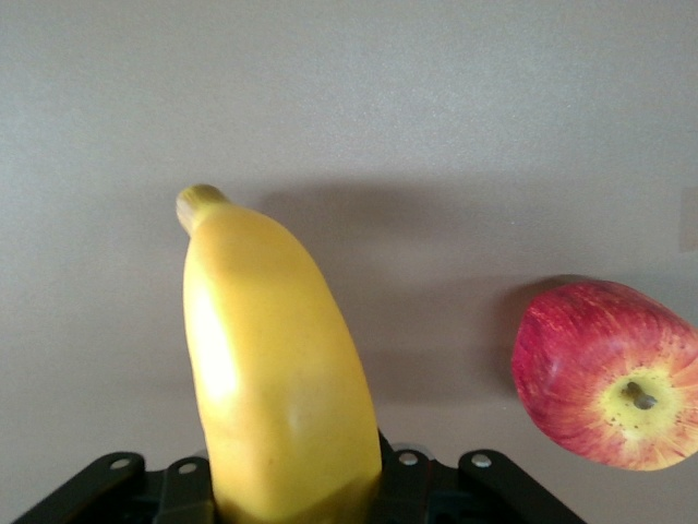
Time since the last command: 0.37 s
How far from the camera would you say the banana located at 272,360 is?
Answer: 0.088m
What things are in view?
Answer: A banana, a red apple, black gripper fingers and a grey surface
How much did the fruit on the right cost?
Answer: I can't tell its price from the photo.
Tell me the distance from the viewpoint to the spot at 264,394.
Answer: 0.085m
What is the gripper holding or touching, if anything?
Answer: A banana, it appears
Is the apple located at 611,371 in excess of 0.3m from the lens? Reply YES or NO.
Answer: NO
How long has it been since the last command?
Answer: 0.37 s
